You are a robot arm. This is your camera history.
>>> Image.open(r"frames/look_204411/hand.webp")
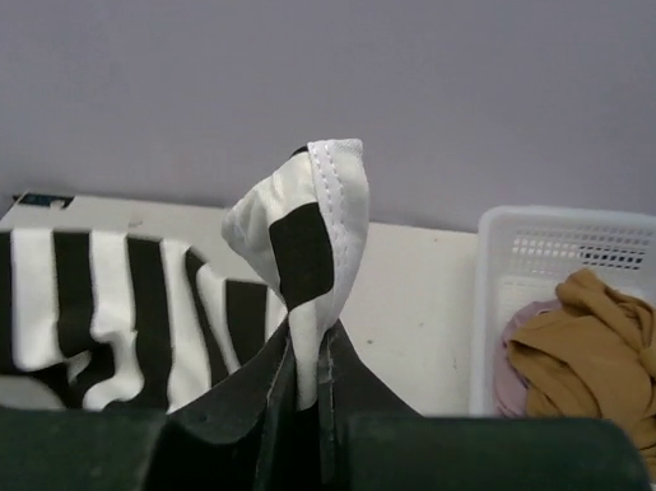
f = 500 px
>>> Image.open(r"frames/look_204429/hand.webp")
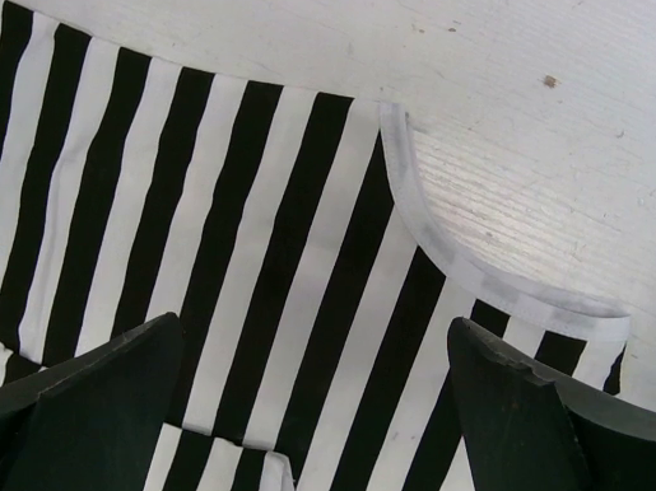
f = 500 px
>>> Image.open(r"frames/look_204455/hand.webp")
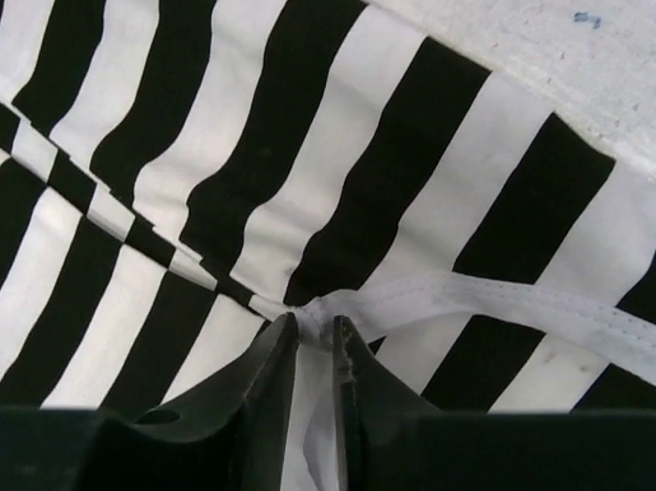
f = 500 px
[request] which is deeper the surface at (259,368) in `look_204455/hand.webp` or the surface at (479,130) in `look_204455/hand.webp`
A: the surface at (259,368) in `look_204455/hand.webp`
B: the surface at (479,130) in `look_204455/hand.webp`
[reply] B: the surface at (479,130) in `look_204455/hand.webp`
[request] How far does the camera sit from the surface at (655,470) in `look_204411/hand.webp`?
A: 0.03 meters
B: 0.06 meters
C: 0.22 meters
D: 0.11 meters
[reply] A: 0.03 meters
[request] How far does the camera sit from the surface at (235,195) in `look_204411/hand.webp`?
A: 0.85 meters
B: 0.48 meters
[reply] A: 0.85 meters
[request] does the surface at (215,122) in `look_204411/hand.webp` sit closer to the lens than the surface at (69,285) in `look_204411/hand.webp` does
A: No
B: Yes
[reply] A: No
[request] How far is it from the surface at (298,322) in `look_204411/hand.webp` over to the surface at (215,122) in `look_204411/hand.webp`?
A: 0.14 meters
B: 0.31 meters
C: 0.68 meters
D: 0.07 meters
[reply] C: 0.68 meters
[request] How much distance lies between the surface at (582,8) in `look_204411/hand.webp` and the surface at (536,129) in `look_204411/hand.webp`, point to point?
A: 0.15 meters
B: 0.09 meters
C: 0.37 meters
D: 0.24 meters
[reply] A: 0.15 meters
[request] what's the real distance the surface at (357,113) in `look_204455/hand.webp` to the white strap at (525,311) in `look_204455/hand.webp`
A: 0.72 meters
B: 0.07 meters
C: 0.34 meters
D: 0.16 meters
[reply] B: 0.07 meters
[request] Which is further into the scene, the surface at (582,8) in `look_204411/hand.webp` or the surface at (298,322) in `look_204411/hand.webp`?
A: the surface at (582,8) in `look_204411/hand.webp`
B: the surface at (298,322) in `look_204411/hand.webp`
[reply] A: the surface at (582,8) in `look_204411/hand.webp`
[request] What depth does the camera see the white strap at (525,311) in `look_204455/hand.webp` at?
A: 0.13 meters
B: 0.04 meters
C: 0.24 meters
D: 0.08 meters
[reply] A: 0.13 meters
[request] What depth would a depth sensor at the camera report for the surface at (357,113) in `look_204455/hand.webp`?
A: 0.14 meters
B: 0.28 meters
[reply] A: 0.14 meters
